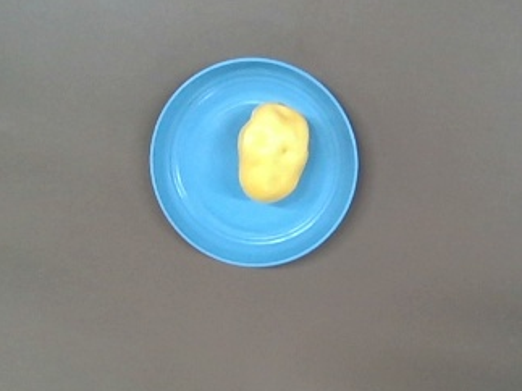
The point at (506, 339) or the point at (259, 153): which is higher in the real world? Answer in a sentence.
The one that's higher is the point at (259, 153).

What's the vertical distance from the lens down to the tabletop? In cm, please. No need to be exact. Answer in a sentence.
The lens's height over the tabletop is 61 cm.

